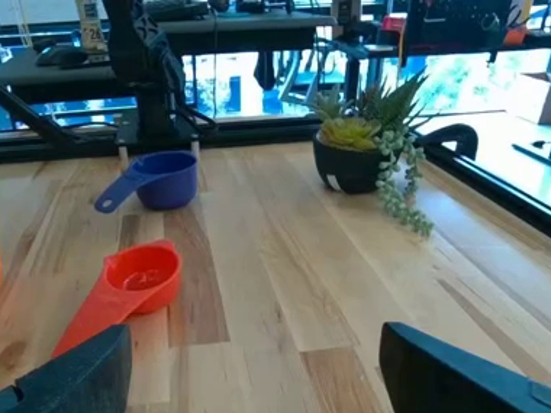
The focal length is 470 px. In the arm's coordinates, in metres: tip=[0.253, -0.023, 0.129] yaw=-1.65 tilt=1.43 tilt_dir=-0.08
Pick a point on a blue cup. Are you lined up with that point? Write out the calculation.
Blue cup: pixel (173, 174)
Spot straight below the gripper: below the picture
Offset right in the picture ~ -0.058 m
Offset up in the picture ~ 0.398 m
Picture right, in the arm's axes = (cos(yaw), sin(yaw)) = (cos(-1.65), sin(-1.65)) = (-0.079, -0.997)
Picture up, in the arm's axes = (-sin(yaw), cos(yaw)) = (0.997, -0.079)
Move = offset right * picture right + offset up * picture up = -0.058 * (-0.079, -0.997) + 0.398 * (0.997, -0.079) = (0.401, 0.026) m
Target = tip + move = (0.253, -0.023) + (0.401, 0.026) = (0.654, 0.003) m
Distance to move = sqrt(0.401**2 + 0.026**2) = 0.402 m
Lined up (within 0.02 m)? 0.402 >= 0.02, so no
